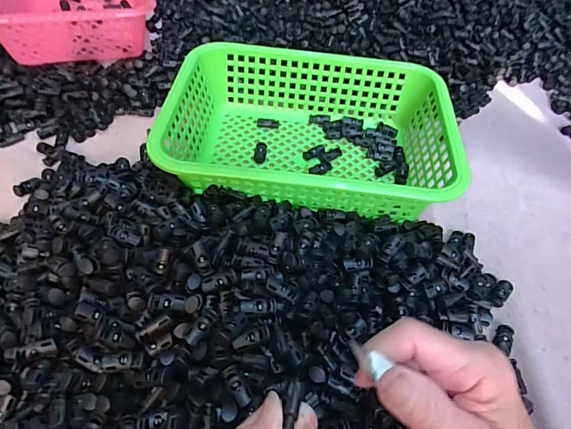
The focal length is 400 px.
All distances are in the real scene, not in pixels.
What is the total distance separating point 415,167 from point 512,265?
5.62 inches

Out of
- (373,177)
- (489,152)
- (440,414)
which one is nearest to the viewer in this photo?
(440,414)

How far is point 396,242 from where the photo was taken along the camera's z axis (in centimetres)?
35.8

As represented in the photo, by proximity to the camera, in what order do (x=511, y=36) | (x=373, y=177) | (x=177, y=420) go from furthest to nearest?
1. (x=511, y=36)
2. (x=373, y=177)
3. (x=177, y=420)

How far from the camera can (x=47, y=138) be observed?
1.576 feet

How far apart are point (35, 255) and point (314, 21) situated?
517 millimetres

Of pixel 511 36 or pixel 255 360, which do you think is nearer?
pixel 255 360

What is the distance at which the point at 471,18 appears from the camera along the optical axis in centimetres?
63.6

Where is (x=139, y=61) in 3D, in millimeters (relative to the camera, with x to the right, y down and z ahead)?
(-198, -208, 548)

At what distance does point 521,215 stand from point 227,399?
37.5 cm

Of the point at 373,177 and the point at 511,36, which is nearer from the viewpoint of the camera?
the point at 373,177

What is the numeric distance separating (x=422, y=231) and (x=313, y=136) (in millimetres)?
187

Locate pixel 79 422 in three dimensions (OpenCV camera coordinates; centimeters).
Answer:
(-13.2, 13.4, 25.9)

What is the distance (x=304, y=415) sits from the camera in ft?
0.704

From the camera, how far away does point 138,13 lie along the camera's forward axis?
1.740 ft

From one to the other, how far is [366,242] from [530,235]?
206 millimetres

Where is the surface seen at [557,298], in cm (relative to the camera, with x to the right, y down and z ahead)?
(25.9, 7.9, 38.3)

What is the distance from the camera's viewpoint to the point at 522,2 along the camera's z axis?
67.1 cm

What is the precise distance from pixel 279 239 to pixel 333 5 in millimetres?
477

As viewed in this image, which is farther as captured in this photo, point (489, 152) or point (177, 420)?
point (489, 152)

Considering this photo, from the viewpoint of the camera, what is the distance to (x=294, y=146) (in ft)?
1.618

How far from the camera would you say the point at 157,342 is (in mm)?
282

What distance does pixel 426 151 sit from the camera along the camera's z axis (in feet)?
1.449
